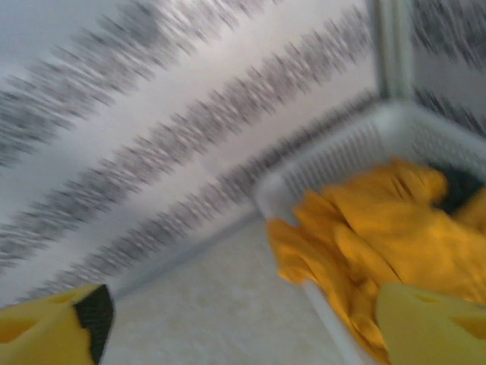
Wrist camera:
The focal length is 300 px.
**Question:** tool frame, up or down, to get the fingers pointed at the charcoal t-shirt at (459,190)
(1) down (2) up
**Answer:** 1

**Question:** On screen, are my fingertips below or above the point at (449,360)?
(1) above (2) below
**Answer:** 1

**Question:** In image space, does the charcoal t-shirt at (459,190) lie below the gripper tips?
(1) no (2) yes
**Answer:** 1

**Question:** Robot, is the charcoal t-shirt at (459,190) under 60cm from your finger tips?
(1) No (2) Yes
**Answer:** 2

